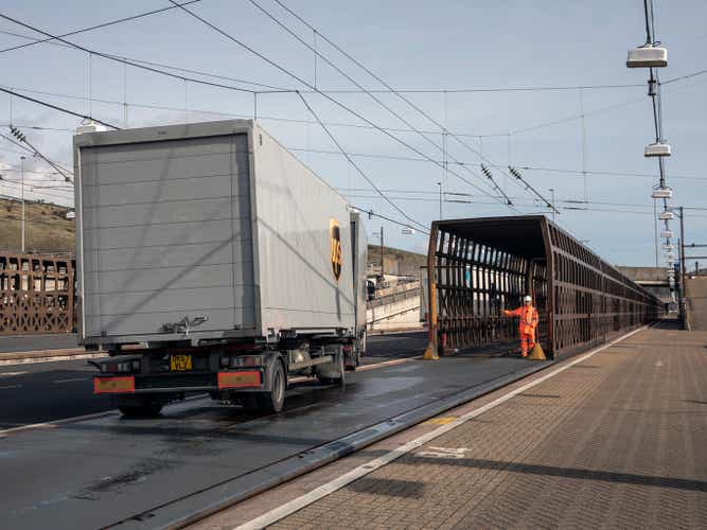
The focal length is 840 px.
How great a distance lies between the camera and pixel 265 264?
35.2 ft

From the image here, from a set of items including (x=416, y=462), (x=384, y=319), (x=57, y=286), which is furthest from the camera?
(x=384, y=319)

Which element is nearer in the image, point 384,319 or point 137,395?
point 137,395

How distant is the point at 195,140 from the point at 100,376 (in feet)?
11.3

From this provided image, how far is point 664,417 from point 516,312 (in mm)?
13095

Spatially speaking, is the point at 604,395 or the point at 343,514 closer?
the point at 343,514

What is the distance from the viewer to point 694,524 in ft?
18.8

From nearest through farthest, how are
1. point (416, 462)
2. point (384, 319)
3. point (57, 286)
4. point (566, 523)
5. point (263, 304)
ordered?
point (566, 523) → point (416, 462) → point (263, 304) → point (57, 286) → point (384, 319)

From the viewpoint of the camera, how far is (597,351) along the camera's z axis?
2886cm

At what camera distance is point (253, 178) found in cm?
1060

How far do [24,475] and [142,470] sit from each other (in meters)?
1.04

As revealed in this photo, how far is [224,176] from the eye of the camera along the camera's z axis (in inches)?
423

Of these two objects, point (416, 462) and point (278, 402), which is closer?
point (416, 462)

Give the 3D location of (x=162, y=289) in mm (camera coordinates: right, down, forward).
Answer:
(-2460, 321, 10824)

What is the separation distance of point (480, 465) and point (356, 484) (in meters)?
1.41

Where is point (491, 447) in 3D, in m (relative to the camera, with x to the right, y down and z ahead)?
(1.47, 1.95, 8.91)

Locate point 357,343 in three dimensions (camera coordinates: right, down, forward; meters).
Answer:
(0.09, 1.74, 18.50)

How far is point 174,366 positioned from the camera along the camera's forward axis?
11190 millimetres

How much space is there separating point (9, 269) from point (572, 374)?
36.5 m

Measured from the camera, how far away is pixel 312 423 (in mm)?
10905

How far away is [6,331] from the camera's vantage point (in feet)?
152

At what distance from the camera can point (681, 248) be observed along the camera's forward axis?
2882 inches

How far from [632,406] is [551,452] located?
4.50 m
